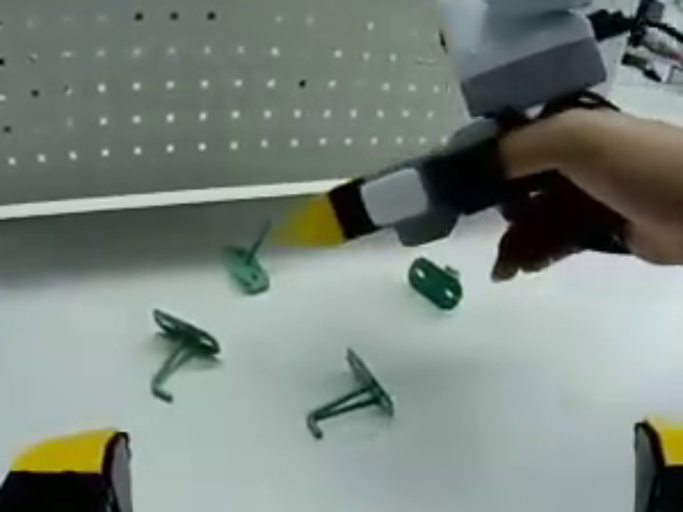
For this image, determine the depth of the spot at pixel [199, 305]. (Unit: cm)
30.0 cm

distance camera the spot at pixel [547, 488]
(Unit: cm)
22.4 cm

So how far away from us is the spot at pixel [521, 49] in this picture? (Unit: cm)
17.3 cm

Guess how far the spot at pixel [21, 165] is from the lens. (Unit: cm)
30.6 cm

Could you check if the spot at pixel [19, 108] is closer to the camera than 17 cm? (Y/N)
N

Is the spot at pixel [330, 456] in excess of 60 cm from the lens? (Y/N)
N

